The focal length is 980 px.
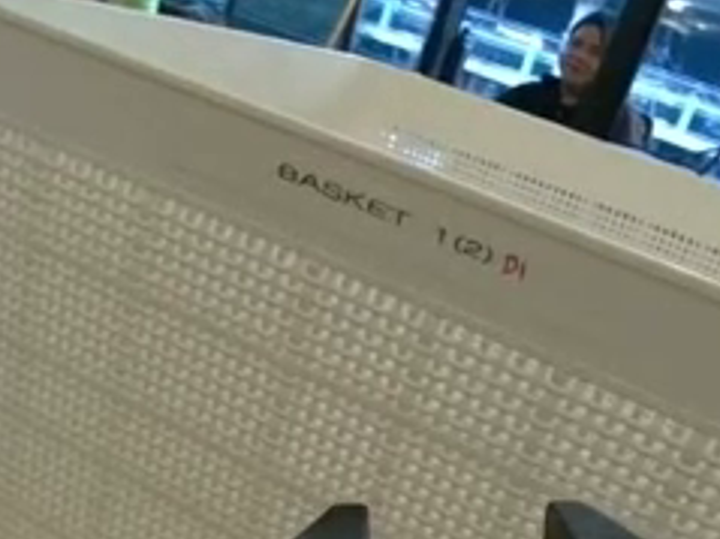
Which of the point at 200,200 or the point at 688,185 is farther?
the point at 688,185

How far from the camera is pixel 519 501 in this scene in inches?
7.37

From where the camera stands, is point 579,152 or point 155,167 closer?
point 155,167

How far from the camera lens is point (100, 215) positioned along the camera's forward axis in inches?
8.60

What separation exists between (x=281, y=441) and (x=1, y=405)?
0.08 metres

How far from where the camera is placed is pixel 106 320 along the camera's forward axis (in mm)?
223

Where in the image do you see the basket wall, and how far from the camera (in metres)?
(582, 432), 0.180 metres

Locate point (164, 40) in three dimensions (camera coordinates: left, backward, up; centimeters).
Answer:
(6.4, -32.8, 7.4)

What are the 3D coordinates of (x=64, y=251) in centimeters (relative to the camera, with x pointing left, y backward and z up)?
(6.8, -22.5, 0.4)

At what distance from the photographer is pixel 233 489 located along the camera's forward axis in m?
0.22

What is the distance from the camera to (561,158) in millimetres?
456

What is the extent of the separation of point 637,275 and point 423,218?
0.133 feet

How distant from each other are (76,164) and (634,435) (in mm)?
132

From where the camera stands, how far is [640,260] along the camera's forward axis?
0.17 m

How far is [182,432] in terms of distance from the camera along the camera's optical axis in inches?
8.65

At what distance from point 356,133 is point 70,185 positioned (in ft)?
0.85

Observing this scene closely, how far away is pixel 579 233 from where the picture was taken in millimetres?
173
